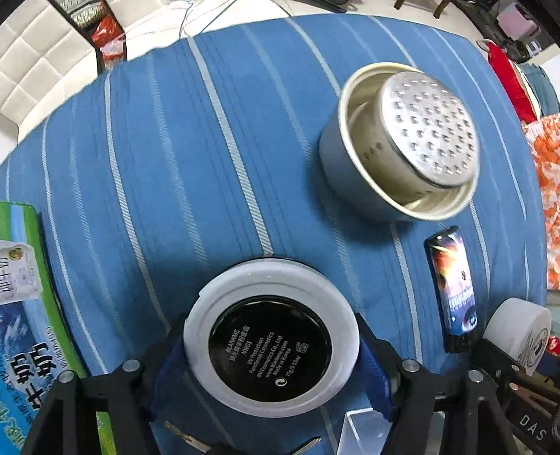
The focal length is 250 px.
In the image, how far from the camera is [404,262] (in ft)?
0.383

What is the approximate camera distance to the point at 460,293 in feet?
0.359

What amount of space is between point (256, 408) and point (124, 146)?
14.8 cm

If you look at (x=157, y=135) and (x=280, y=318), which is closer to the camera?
(x=280, y=318)

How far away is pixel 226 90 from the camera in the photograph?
11.6 cm

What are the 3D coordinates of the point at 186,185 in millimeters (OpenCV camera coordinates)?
(-45, -21, 113)

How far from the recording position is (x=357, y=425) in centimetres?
11.2

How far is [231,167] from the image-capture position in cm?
11.5

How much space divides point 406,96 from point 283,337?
97mm

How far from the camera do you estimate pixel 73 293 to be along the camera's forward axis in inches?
4.23

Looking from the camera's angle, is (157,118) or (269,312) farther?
(157,118)

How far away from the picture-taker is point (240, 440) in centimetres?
10.9

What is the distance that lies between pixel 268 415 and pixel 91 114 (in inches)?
7.80

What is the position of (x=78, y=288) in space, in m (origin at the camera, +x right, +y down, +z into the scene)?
(-0.123, 0.034, 0.108)

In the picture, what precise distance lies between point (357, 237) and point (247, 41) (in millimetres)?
132

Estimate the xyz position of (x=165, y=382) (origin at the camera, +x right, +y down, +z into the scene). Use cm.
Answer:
(-3.9, 5.2, 6.5)

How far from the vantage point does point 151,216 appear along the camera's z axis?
112 millimetres

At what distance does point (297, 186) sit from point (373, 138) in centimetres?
4.8

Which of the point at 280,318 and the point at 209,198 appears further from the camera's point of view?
the point at 209,198

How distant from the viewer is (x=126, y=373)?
0.059 meters
